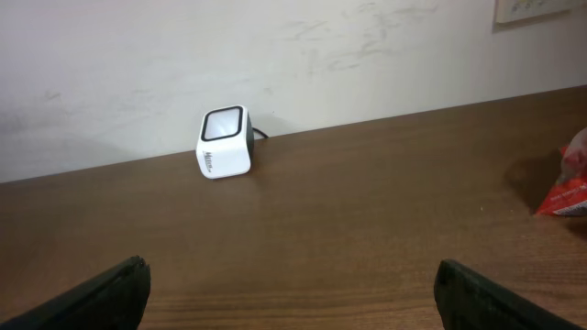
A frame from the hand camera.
How far is the red crinkly plastic snack packet at pixel (x=565, y=202) beyond where the jaws currently end, along the gripper axis? Tell me briefly. Answer: Approx. 18.2 centimeters.
side-to-side offset of the red crinkly plastic snack packet at pixel (x=565, y=202) from fingertips
Tell me briefly. Answer: It's 27.2 centimeters right.
